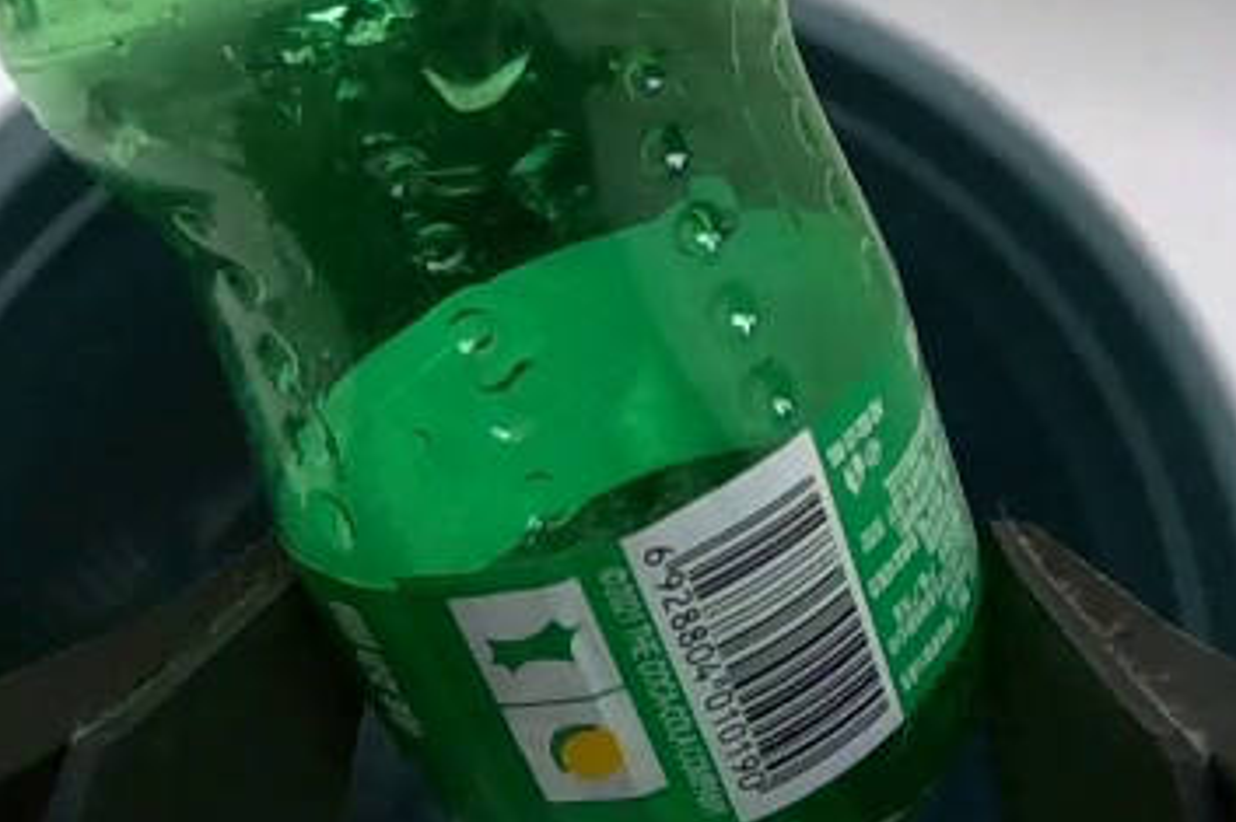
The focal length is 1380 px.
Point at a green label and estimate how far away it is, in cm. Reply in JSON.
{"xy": [674, 680], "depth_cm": 10.9}
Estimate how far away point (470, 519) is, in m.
0.105
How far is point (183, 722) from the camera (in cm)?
9.6
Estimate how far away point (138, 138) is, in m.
0.107
